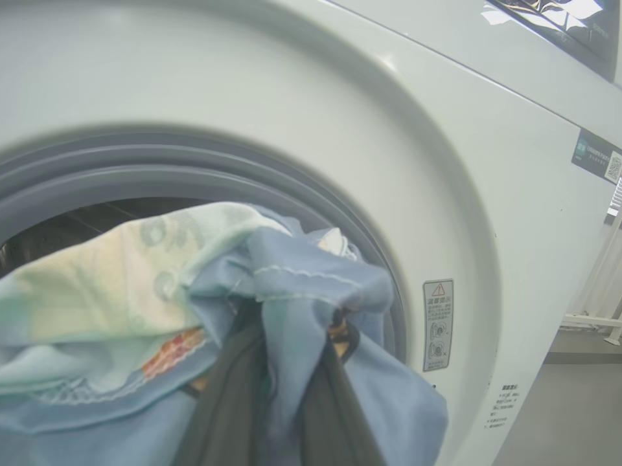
The distance from the camera to the grey gasket @ 65,161 is thirteen centimetres.
By my estimate, point 505,272 is twenty-four centimetres from the camera.
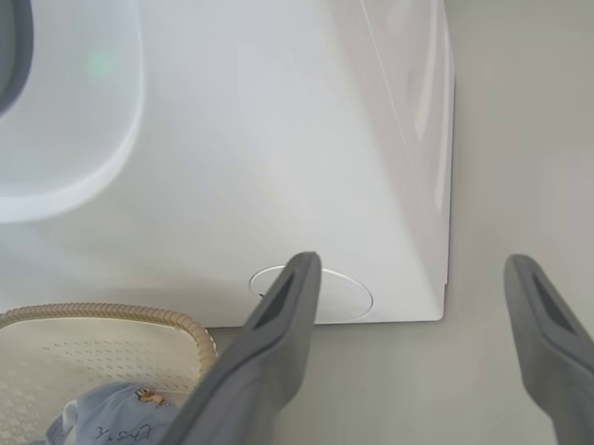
The distance from the camera to the washing machine @ 220,87 is twenty-four centimetres.
By my estimate, point 430,73 is forty-two centimetres from the camera.
